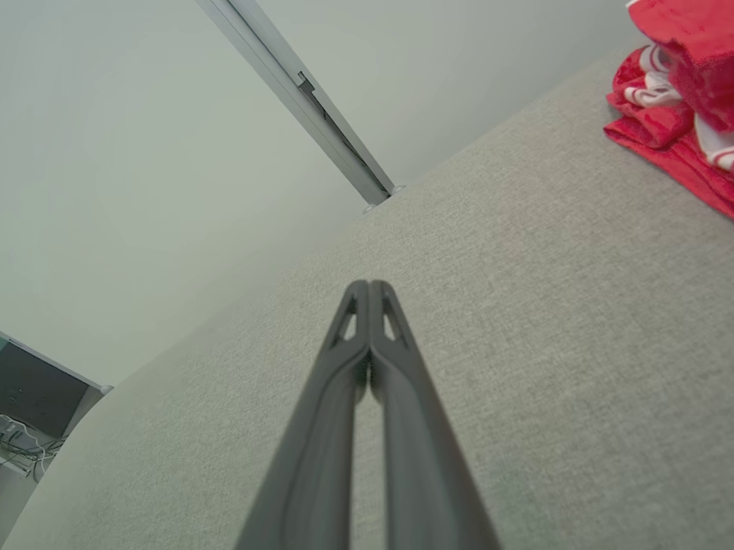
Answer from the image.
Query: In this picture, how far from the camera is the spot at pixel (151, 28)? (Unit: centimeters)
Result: About 54.6 centimeters from the camera.
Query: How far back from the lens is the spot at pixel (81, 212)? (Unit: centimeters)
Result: Roughly 73.5 centimeters.
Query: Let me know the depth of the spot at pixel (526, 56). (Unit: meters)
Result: Somewhere near 0.570 meters.
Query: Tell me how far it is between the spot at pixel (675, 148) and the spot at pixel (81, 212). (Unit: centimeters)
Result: It's about 91.3 centimeters.
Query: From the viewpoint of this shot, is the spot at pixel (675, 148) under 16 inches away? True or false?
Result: True.
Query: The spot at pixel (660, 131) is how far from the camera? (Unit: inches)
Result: 7.8 inches, roughly.
